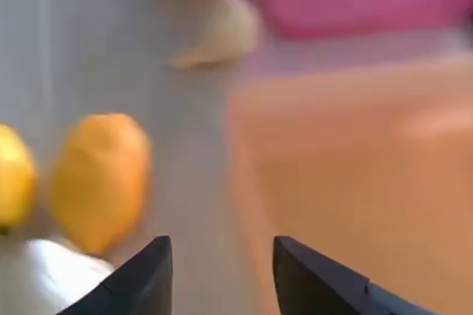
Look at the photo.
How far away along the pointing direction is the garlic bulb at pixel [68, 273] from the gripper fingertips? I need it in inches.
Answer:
1.7 in
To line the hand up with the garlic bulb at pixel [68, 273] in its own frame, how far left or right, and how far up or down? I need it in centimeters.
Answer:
left 6.6 cm, down 3.6 cm
